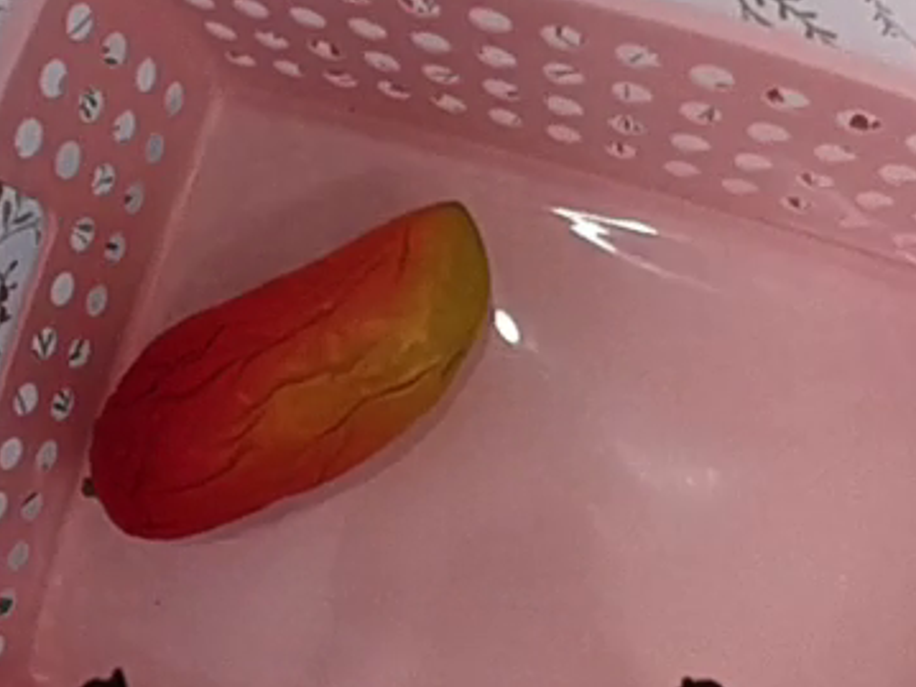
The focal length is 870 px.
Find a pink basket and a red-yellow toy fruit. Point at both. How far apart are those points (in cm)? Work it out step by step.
Pink basket: at (611, 70), depth ≈ 16.7 cm
Red-yellow toy fruit: at (292, 379), depth ≈ 18.5 cm
Difference across the image ≈ 9.1 cm
Depth difference = 18.5 - 16.7 = 1.8 cm
Total distance = √(difference across the image² + depth difference²) = √(9.1² + 1.8²) = 9.3 cm
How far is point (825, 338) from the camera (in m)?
0.203
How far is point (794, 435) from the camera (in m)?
0.200
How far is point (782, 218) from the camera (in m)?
0.201
